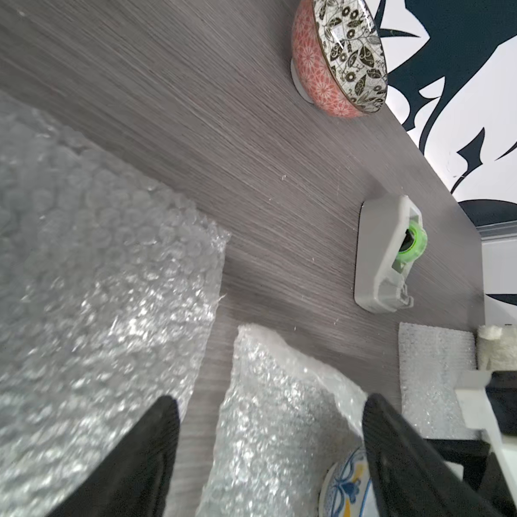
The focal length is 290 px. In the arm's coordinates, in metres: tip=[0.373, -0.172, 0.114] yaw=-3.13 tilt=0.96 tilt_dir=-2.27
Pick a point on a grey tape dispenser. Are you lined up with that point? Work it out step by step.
Grey tape dispenser: at (387, 255)
Where the gripper would land, going straight down: (152, 374)
Offset right in the image ≈ 0.221 m
Offset up in the image ≈ 0.084 m
Image right, in the arm's axes = (cos(yaw), sin(yaw)) = (cos(-3.13), sin(-3.13)) = (-1.000, -0.012)
Image up, in the arm's axes = (-sin(yaw), cos(yaw)) = (0.012, -1.000)
Move = offset right * image right + offset up * image up = 0.221 * (-1.000, -0.012) + 0.084 * (0.012, -1.000) = (-0.220, -0.087) m
Goal = tip + move = (0.373, -0.172) + (-0.220, -0.087) = (0.153, -0.259) m
Distance to move = sqrt((-0.220)^2 + (-0.087)^2) = 0.237 m
Lined up (within 0.02 m)? 0.237 >= 0.02, so no
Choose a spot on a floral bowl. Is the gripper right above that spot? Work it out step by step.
Floral bowl: at (340, 59)
Where the gripper would land, going straight down: (152, 374)
Offset right in the image ≈ 0.165 m
Offset up in the image ≈ 0.274 m
Image right, in the arm's axes = (cos(yaw), sin(yaw)) = (cos(-3.13), sin(-3.13)) = (-1.000, -0.012)
Image up, in the arm's axes = (-sin(yaw), cos(yaw)) = (0.012, -1.000)
Move = offset right * image right + offset up * image up = 0.165 * (-1.000, -0.012) + 0.274 * (0.012, -1.000) = (-0.162, -0.276) m
Goal = tip + move = (0.373, -0.172) + (-0.162, -0.276) = (0.211, -0.448) m
Distance to move = sqrt((-0.162)^2 + (-0.276)^2) = 0.320 m
Lined up (within 0.02 m)? 0.320 >= 0.02, so no
